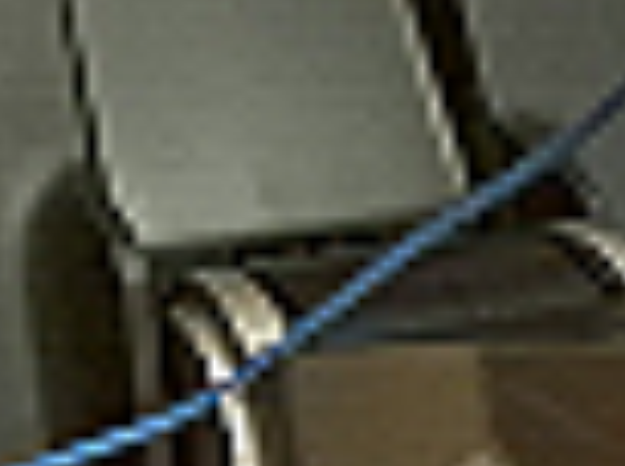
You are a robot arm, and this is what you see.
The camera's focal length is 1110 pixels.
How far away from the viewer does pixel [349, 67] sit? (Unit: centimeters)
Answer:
Roughly 53.0 centimeters.
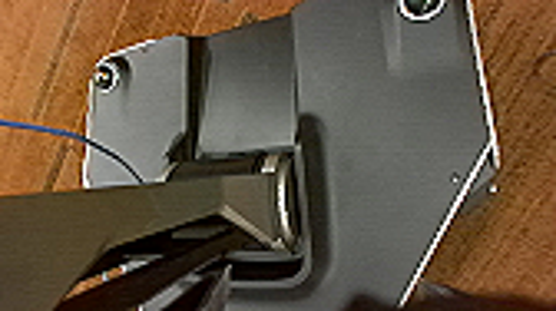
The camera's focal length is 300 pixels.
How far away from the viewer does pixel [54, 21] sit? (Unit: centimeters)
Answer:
Roughly 101.3 centimeters.
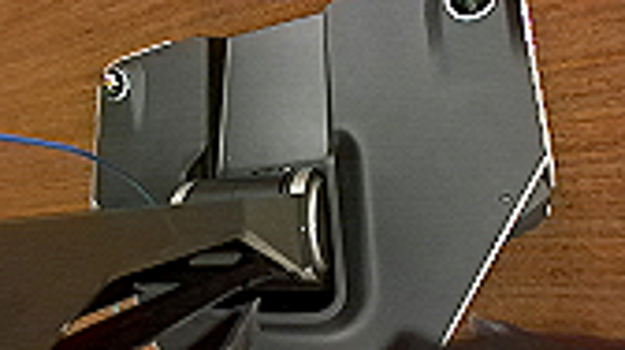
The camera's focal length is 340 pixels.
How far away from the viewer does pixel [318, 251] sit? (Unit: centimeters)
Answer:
Roughly 33.7 centimeters.
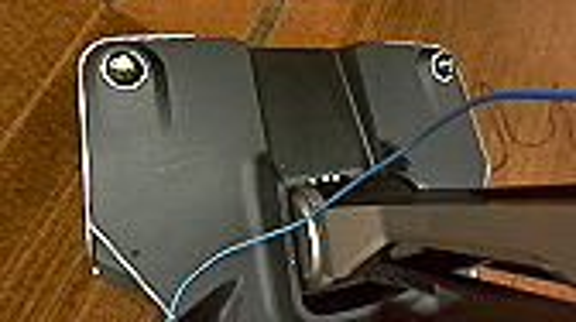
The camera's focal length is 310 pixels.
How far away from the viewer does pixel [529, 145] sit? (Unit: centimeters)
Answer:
Roughly 113.6 centimeters.
